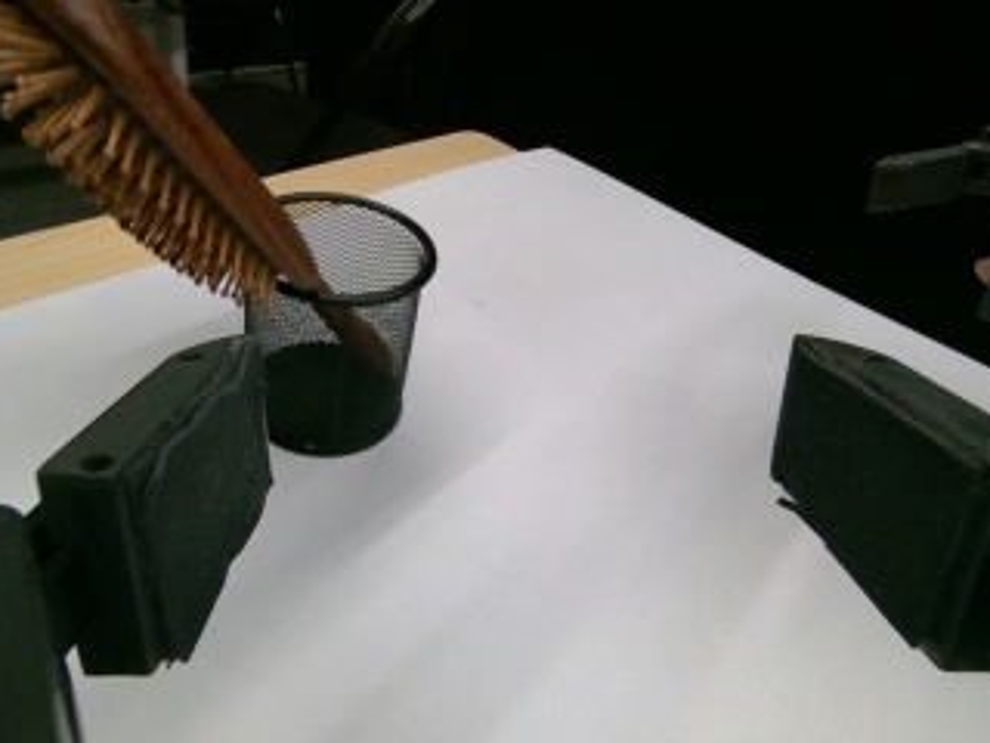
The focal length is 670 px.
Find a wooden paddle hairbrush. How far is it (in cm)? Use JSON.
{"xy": [75, 72], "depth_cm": 16.8}
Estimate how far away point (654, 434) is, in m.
0.395
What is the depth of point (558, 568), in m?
0.310
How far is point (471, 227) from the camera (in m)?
0.541
